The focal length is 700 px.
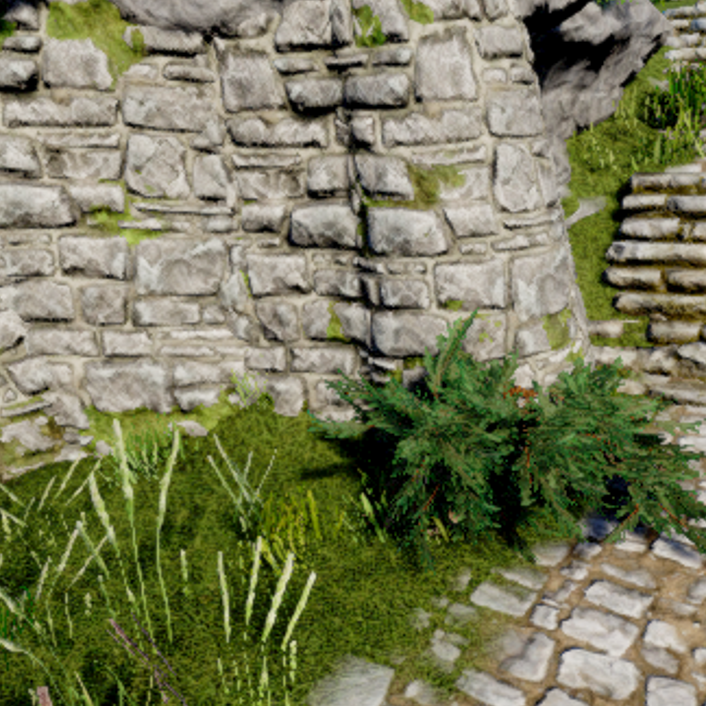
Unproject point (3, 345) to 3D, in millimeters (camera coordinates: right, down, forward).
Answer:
(-2822, 20, 6473)

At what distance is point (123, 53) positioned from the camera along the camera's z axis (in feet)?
20.3

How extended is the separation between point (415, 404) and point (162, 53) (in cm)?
374

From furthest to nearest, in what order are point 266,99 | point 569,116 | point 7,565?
point 569,116 → point 266,99 → point 7,565

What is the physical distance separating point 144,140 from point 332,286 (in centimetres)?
182

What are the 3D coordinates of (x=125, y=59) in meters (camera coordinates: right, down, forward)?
(-1.65, -2.15, 6.19)

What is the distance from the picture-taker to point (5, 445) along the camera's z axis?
6460 millimetres

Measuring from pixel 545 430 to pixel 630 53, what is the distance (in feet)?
22.9

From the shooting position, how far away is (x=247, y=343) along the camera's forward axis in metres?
6.49

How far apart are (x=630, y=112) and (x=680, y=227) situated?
266cm

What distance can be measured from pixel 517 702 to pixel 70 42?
5.75 metres

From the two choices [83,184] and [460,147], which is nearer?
[460,147]

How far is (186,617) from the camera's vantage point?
165 inches

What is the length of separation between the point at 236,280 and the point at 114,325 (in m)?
1.13

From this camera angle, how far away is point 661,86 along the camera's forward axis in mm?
9909

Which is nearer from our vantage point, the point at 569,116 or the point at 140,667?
the point at 140,667

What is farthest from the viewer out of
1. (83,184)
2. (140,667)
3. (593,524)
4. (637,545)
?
(83,184)

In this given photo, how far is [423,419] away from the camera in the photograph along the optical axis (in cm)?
410

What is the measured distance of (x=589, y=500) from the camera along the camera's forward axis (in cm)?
459

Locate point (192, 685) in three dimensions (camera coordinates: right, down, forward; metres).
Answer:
(-0.83, 1.77, 3.63)

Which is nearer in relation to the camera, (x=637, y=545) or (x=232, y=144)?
(x=637, y=545)

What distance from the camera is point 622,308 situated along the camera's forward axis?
7017 millimetres

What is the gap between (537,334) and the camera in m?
5.33
